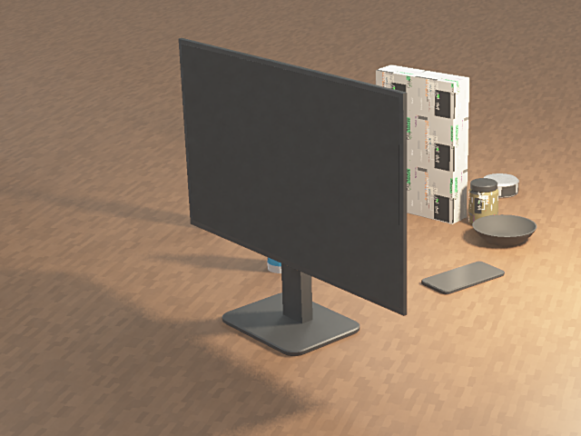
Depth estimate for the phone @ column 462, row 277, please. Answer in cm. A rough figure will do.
Around 239 centimeters.
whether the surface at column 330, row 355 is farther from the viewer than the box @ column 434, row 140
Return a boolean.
False
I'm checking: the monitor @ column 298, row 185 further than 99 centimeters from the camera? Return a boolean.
True
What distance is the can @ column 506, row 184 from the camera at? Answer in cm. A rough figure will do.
Roughly 283 centimeters.
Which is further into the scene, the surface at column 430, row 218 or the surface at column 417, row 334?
The surface at column 430, row 218 is deeper.
